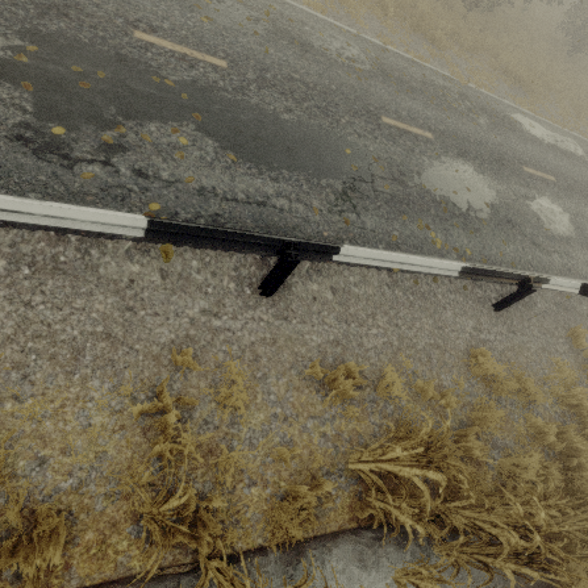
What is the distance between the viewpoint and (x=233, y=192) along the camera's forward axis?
628cm

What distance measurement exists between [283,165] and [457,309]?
4.05m

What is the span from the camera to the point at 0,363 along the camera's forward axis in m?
4.10

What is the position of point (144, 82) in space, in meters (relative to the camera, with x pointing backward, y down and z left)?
(-6.47, -3.18, 2.24)

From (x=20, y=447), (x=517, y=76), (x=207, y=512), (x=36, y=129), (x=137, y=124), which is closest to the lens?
(x=20, y=447)

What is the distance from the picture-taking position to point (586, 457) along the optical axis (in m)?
6.92

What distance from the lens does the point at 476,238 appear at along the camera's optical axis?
880cm

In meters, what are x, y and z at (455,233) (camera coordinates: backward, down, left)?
(-8.51, -1.23, -3.32)

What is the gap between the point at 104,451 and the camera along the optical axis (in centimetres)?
410

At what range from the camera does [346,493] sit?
16.6 ft

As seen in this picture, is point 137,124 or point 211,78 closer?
point 137,124

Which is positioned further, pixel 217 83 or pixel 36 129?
pixel 217 83

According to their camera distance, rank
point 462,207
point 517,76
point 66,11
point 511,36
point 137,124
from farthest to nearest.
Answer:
point 511,36, point 517,76, point 462,207, point 66,11, point 137,124

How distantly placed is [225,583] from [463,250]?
7.09 metres

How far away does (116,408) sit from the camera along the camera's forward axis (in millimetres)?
4342

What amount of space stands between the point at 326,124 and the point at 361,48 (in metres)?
4.07

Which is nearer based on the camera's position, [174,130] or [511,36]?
[174,130]

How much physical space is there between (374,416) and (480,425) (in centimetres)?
186

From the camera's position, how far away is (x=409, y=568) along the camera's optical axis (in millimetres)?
5155

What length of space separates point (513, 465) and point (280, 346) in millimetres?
4270

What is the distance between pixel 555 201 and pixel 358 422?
982 centimetres

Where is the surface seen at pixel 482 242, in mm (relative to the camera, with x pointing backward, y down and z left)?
(-8828, -1084, -4009)

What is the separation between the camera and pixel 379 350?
6.32 meters
